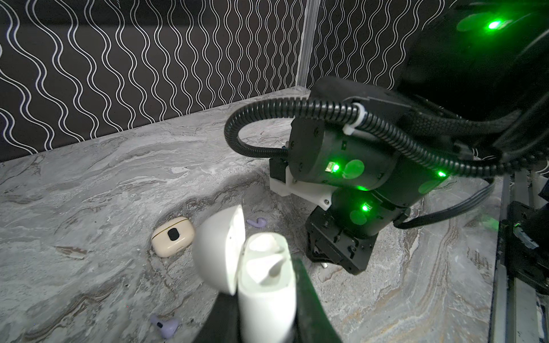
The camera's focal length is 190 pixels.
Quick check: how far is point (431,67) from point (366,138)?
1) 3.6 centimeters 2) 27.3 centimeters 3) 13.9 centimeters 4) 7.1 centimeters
4
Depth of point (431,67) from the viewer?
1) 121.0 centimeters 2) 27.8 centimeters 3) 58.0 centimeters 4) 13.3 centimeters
4
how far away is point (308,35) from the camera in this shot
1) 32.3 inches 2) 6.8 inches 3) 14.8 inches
1
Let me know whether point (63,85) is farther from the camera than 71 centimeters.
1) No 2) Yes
1
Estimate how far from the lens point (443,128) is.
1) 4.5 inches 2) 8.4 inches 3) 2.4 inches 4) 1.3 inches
1
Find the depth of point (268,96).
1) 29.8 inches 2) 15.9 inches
1
